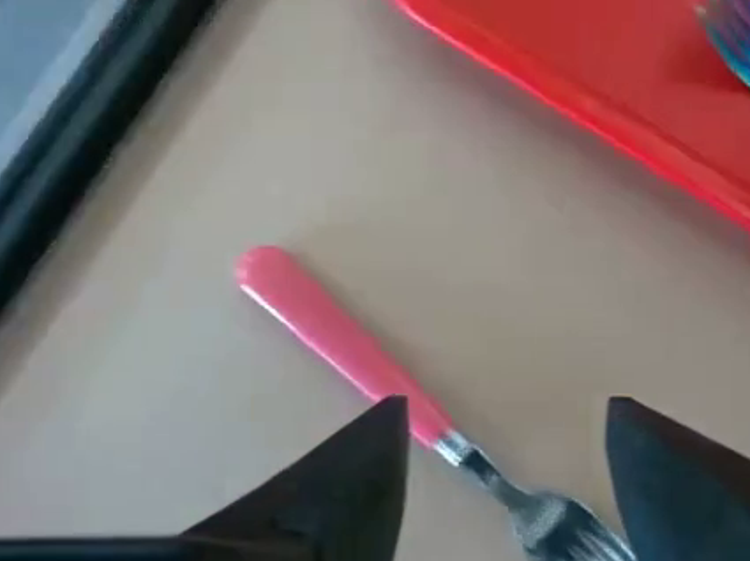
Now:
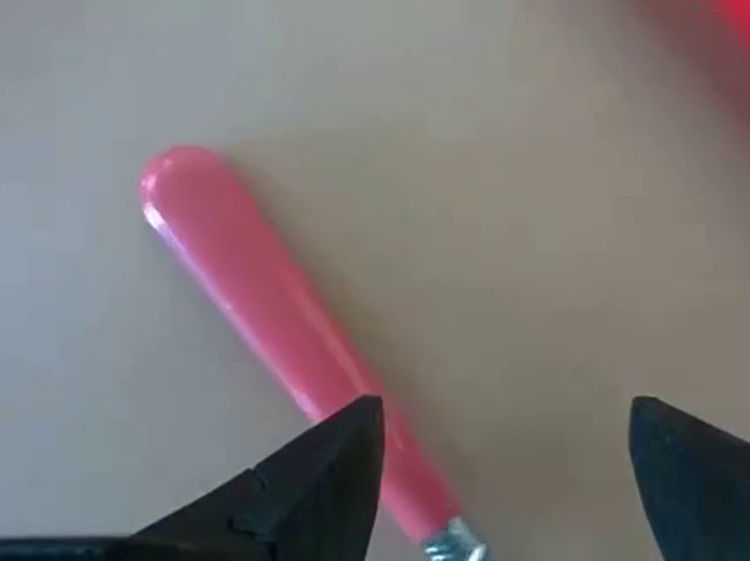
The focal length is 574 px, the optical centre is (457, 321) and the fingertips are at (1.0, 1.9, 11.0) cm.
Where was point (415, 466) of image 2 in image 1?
[430, 407]
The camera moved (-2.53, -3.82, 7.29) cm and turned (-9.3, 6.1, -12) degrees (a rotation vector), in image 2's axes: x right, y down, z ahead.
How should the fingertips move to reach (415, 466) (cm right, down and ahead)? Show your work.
In image 1: (430, 407)
Lens distortion: small
Without the rotation = (430, 407) rotated by (9.3, -6.1, 12) degrees = (361, 300)
Shift in y = 300 - 466 = -166 px
Pixels from centre = 300 - 321 = -21 px
Depth = (focal length × move down - pixels from centre × move ahead) / shift = (574 × (-3.82) - (-21) × 7.29) / (-166) = (-2192.68 - (-153.09)) / (-166) = -2039.59 / (-166) = 12.3 cm
Right of the camera = (x - centre x) × depth / focal length = (415 - 457) × 12.3 / 574 = -0.9 cm
Down from the camera = (y - centre y) × depth / focal length = (466 - 321) × 12.3 / 574 = 3.1 cm
Offset = (right, down, depth) - fingertips = (-0.9, 3.1, 12.3) - (1.0, 1.9, 11.0) = (-1.9, 1.2, 1.3) cm
Would closing now pinch that exact spot? maybe
